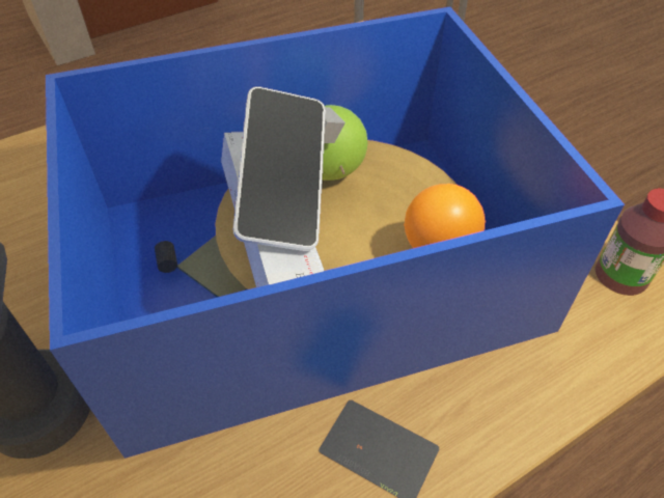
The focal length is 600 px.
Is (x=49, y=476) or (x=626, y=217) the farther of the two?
(x=626, y=217)

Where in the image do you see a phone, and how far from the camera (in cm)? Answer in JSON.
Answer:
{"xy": [280, 170], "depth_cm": 50.9}

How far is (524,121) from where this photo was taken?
52.7 centimetres

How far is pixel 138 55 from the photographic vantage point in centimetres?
251.8

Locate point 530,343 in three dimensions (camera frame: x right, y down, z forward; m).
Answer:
(0.184, 0.088, 0.560)

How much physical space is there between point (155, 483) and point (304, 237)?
22.9 cm

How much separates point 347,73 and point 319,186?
0.18 m

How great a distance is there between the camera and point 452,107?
656 mm

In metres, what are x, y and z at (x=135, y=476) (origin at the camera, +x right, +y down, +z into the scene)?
(-0.157, 0.182, 0.482)

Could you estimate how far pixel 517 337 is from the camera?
1.807ft

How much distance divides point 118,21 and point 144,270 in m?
2.35

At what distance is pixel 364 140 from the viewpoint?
1.989 feet

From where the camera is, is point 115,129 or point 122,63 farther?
point 115,129

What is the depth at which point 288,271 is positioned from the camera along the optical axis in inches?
19.26

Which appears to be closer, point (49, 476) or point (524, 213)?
point (49, 476)

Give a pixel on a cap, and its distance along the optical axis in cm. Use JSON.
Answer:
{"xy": [165, 256], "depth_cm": 60.0}

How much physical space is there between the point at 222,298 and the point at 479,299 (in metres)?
0.21

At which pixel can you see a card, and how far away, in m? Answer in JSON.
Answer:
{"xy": [380, 450], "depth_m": 0.494}

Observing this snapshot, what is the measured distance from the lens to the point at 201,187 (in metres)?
0.69

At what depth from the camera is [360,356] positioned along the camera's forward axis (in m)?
0.49
